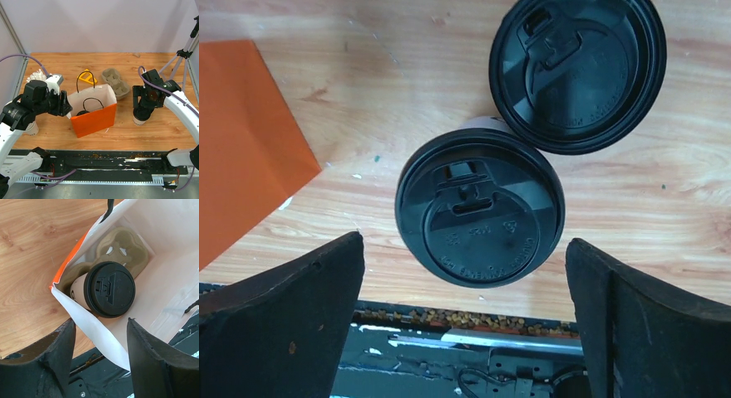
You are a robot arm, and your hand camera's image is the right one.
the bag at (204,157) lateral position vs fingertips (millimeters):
149 to the left
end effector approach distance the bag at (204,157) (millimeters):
62
